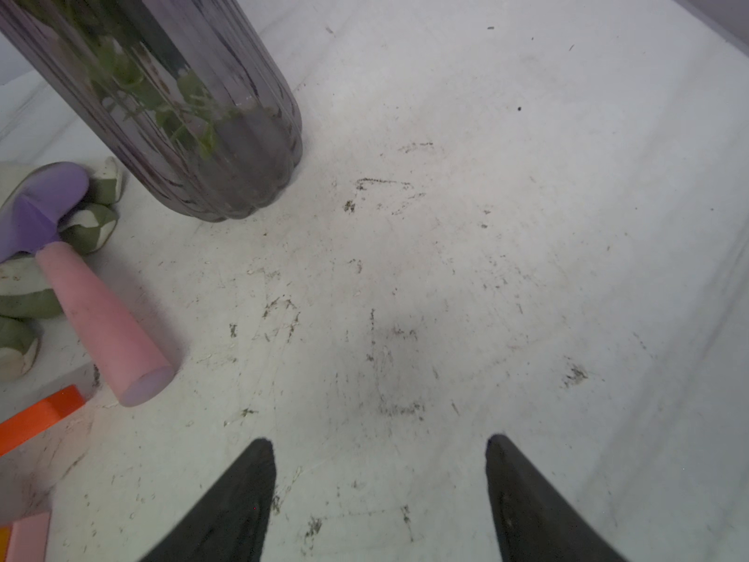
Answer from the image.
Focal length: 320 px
As far as I can tell, the orange block @ (8, 434) is 14.8 cm from the camera.
Seen from the wrist camera, the orange block @ (8, 434) is offset from the fingertips by 17.2 cm to the left.
The lateral move that lines the hand up with the trowel handle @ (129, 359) is 12.0 cm to the left.
In this image, the depth of the trowel handle is roughly 15.6 cm.
